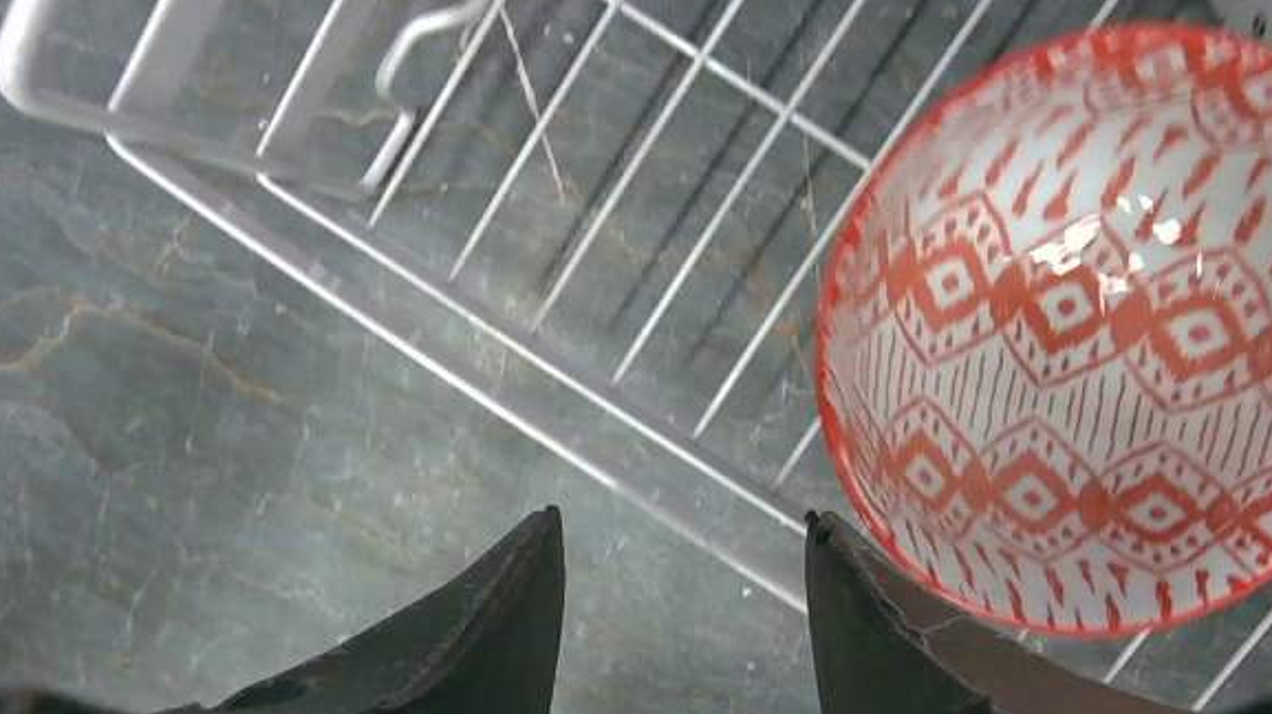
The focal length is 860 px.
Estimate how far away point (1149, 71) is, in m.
0.162
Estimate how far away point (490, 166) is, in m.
0.271
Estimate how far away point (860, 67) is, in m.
0.255
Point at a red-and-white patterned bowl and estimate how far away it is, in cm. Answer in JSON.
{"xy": [1107, 336], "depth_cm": 19.6}
